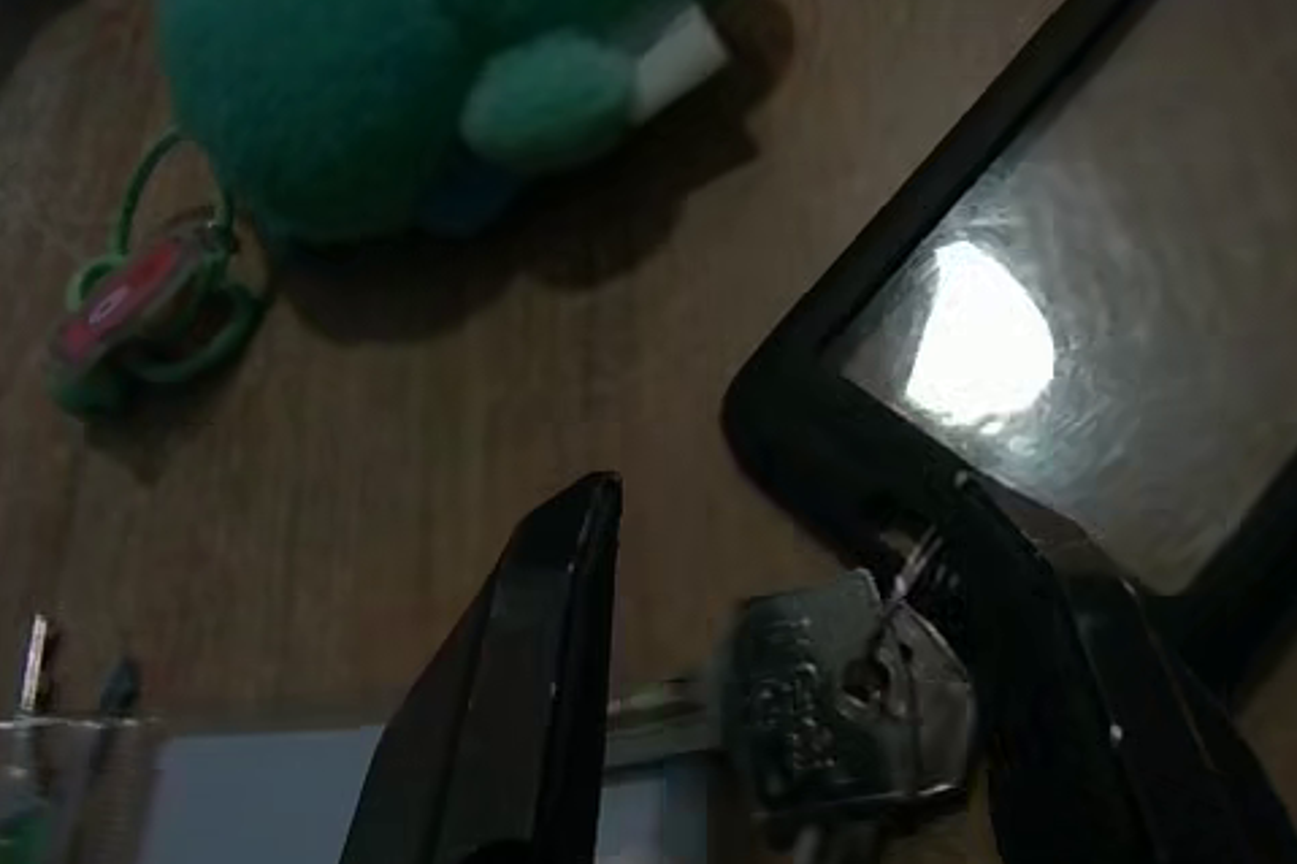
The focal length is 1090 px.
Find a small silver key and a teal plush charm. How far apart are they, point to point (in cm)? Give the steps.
Small silver key: at (848, 705), depth ~ 12.3 cm
Teal plush charm: at (426, 6), depth ~ 15.7 cm
Gap in the image plane ~ 10.7 cm
Depth gap = 15.7 - 12.3 = 3.4 cm
Distance = sqrt(gap in the image plane**2 + depth gap**2) = sqrt(10.7**2 + 3.4**2) = 11.2 cm
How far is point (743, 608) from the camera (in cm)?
13.5
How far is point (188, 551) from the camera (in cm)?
17.8
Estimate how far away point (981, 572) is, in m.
0.101
